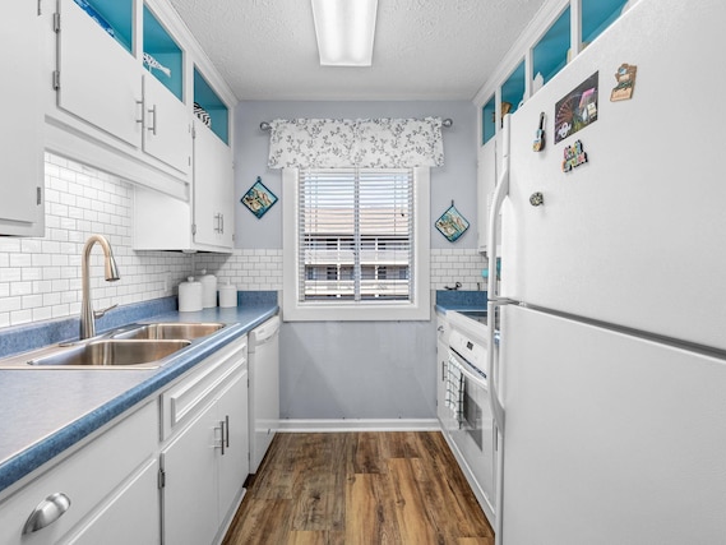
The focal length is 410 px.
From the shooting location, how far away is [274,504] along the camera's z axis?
6.92 ft

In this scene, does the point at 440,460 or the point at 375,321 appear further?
the point at 375,321

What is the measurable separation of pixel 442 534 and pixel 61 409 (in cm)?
171

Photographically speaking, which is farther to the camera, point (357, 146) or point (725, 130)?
point (357, 146)

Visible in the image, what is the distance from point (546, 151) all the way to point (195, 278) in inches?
99.9

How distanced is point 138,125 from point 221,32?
3.13 ft

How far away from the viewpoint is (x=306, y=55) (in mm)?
2491

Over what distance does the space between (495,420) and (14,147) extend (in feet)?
4.83

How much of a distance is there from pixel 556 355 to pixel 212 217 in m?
2.23

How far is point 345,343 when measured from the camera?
3.13m

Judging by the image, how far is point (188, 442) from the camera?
138cm

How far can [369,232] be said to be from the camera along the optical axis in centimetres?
321

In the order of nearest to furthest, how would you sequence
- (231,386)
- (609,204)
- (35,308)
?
(609,204)
(35,308)
(231,386)

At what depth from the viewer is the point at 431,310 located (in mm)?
3162

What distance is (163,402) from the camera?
3.93ft

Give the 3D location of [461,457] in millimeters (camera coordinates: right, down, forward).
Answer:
(586, 1106, 2439)

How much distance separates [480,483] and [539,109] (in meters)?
1.76

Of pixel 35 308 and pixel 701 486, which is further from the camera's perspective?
pixel 35 308

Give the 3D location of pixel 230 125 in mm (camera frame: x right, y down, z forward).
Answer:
(-1003, -1108, 3042)

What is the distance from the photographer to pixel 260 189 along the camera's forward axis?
3121 millimetres

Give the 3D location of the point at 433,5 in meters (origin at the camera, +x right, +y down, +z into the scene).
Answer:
(0.35, -1.33, 2.03)

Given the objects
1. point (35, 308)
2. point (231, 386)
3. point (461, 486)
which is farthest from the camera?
point (461, 486)

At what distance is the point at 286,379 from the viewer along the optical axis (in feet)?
10.2
